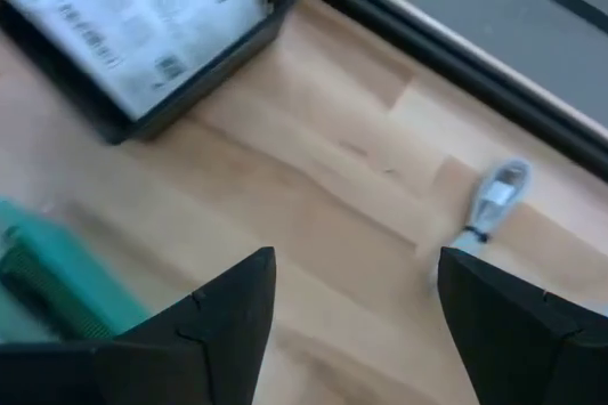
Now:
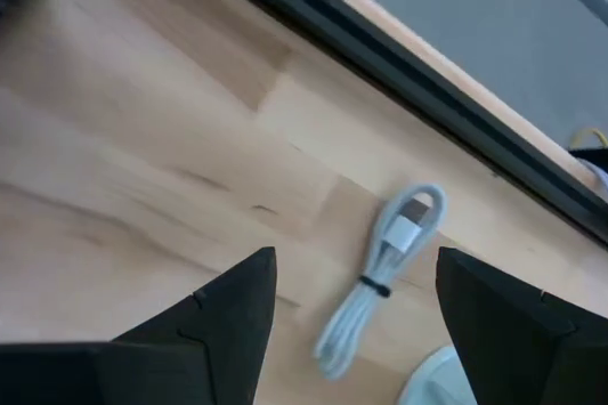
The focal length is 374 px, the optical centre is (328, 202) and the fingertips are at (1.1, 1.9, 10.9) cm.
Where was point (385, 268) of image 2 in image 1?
[484, 221]
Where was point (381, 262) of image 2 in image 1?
[481, 217]
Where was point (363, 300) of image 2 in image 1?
[467, 241]
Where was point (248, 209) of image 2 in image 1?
[383, 172]
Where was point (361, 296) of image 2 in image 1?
[464, 241]
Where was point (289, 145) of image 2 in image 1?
[412, 131]
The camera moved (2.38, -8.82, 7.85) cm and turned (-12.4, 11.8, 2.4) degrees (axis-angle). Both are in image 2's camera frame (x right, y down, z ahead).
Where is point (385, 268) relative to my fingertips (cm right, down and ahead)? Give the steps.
Match in image 1: (484, 221)
Lens distortion: small
Corrected for the turn = (484, 221) rotated by (12.4, -11.8, -2.4) degrees = (400, 136)
Parallax in y = 136 - 268 = -132 px
Pixels from centre = 136 - 202 = -66 px
Depth = (focal length · move down - pixels from centre · move ahead) / parallax = (374 · (-8.82) - (-66) · 7.85) / (-132) = (-3298.68 - (-518.1)) / (-132) = -2780.58 / (-132) = 21.1 cm
Right of the camera = (x - centre x) · depth / focal length = (385 - 328) · 21.1 / 374 = 3.2 cm
Down from the camera = (y - centre y) · depth / focal length = (268 - 202) · 21.1 / 374 = 3.7 cm
Offset = (right, down, depth) - fingertips = (3.2, 3.7, 21.1) - (1.1, 1.9, 10.9) = (2.1, 1.8, 10.2) cm
Between the fingers? no
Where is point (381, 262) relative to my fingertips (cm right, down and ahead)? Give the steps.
Match in image 1: (481, 217)
Lens distortion: small
Corrected for the turn = (481, 217) rotated by (12.4, -11.8, -2.4) degrees = (397, 132)
Parallax in y = 132 - 262 = -130 px
Pixels from centre = 132 - 202 = -70 px
Depth = (focal length · move down - pixels from centre · move ahead) / parallax = (374 · (-8.82) - (-70) · 7.85) / (-130) = (-3298.68 - (-549.5)) / (-130) = -2749.18 / (-130) = 21.1 cm
Right of the camera = (x - centre x) · depth / focal length = (381 - 328) · 21.1 / 374 = 3.0 cm
Down from the camera = (y - centre y) · depth / focal length = (262 - 202) · 21.1 / 374 = 3.4 cm
Offset = (right, down, depth) - fingertips = (3.0, 3.4, 21.1) - (1.1, 1.9, 10.9) = (1.9, 1.5, 10.2) cm
Between the fingers? no
